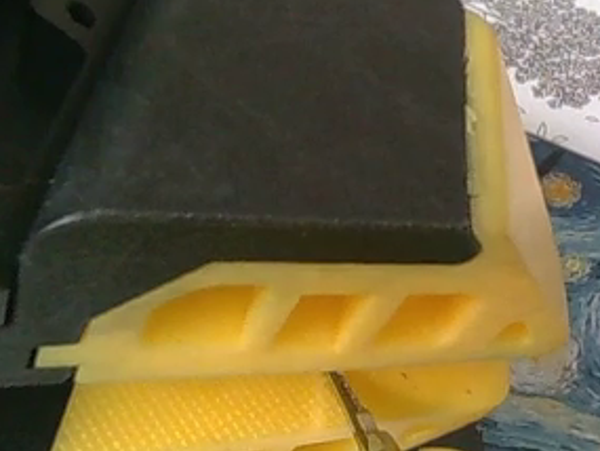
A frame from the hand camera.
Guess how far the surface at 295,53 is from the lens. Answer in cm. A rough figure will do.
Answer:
8 cm
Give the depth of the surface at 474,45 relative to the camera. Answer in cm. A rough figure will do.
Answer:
9 cm
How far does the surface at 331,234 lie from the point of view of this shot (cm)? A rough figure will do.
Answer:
7 cm
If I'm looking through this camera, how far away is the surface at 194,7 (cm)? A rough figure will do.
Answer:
8 cm
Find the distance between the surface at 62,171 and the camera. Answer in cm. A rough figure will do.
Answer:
7 cm
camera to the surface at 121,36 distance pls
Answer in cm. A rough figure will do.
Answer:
8 cm
